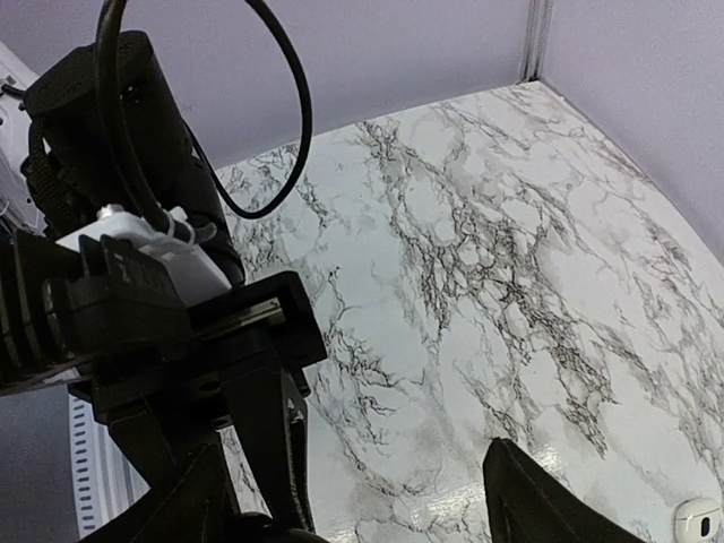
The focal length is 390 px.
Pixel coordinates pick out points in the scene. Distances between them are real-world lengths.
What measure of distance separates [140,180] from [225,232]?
4.35 inches

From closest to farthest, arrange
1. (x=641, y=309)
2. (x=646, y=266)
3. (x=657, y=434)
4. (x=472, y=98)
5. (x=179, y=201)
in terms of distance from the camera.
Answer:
1. (x=179, y=201)
2. (x=657, y=434)
3. (x=641, y=309)
4. (x=646, y=266)
5. (x=472, y=98)

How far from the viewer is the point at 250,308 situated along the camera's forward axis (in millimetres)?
136

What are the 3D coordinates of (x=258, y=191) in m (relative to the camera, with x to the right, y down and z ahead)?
(-0.129, -0.105, 0.518)

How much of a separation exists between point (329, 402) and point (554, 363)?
0.221 m

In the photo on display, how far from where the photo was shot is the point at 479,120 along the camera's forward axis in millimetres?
555

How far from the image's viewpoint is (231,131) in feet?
1.925

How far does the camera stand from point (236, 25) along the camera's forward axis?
1.500ft

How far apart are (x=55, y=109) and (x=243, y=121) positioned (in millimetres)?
517

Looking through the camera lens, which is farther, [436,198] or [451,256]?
[436,198]

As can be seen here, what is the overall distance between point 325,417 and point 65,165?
296 mm

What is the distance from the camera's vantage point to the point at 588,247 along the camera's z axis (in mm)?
406

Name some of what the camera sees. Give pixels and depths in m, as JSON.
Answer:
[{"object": "table", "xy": [475, 226], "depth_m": 0.441}]

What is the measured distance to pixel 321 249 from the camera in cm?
44.8

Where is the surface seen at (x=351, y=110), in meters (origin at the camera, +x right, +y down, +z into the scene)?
(-0.002, -0.273, 0.637)

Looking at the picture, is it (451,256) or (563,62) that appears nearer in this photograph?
(451,256)

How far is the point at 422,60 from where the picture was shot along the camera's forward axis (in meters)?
0.599

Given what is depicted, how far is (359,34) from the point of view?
1.736 ft
